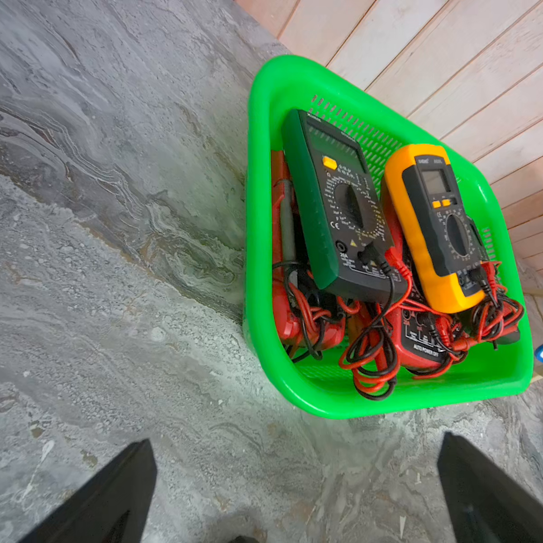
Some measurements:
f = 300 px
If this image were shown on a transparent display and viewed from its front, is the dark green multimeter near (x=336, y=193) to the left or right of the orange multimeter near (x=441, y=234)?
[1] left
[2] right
1
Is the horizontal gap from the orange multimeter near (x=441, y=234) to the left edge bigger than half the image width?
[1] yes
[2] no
1
